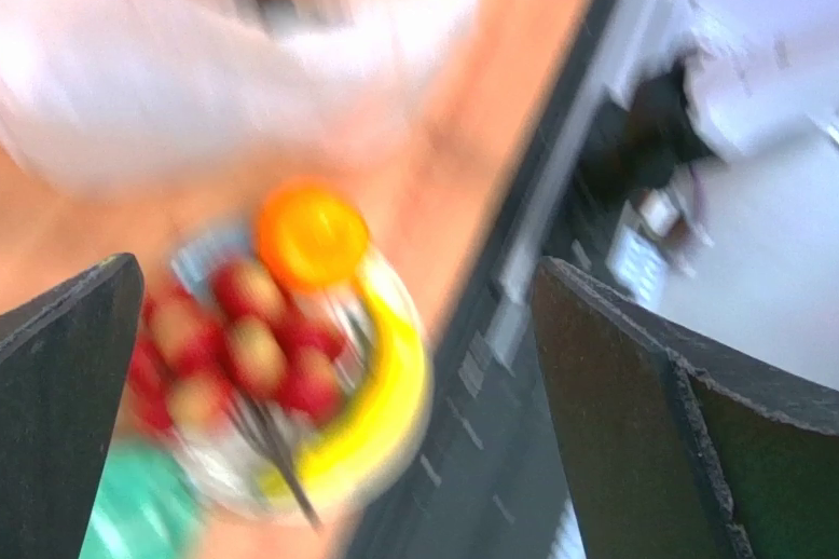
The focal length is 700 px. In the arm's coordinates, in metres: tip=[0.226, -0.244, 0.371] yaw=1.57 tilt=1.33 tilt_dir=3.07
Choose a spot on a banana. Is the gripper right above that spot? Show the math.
Banana: pixel (365, 442)
Spot straight below the gripper: (199, 428)
Offset right in the picture ≈ 0.112 m
Offset up in the picture ≈ 0.000 m
Picture right, in the arm's axes = (cos(yaw), sin(yaw)) = (cos(1.57), sin(1.57)) = (0.001, 1.000)
Picture up, in the arm's axes = (-sin(yaw), cos(yaw)) = (-1.000, 0.001)
Move = offset right * picture right + offset up * picture up = 0.112 * (0.001, 1.000) + 0.000 * (-1.000, 0.001) = (0.000, 0.112) m
New position = tip + move = (0.226, -0.244) + (0.000, 0.112) = (0.226, -0.132) m
Distance to move = sqrt(0.000^2 + 0.112^2) = 0.112 m
Lined up (within 0.02 m)? 0.112 >= 0.02, so no
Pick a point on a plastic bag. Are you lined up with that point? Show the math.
Plastic bag: pixel (115, 51)
Spot straight below the gripper: (199, 428)
Offset right in the picture ≈ -0.068 m
Offset up in the picture ≈ 0.162 m
Picture right, in the arm's axes = (cos(yaw), sin(yaw)) = (cos(1.57), sin(1.57)) = (0.001, 1.000)
Picture up, in the arm's axes = (-sin(yaw), cos(yaw)) = (-1.000, 0.001)
Move = offset right * picture right + offset up * picture up = -0.068 * (0.001, 1.000) + 0.162 * (-1.000, 0.001) = (-0.162, -0.068) m
New position = tip + move = (0.226, -0.244) + (-0.162, -0.068) = (0.064, -0.312) m
Distance to move = sqrt((-0.162)^2 + (-0.068)^2) = 0.176 m
Lined up (within 0.02 m)? 0.176 >= 0.02, so no
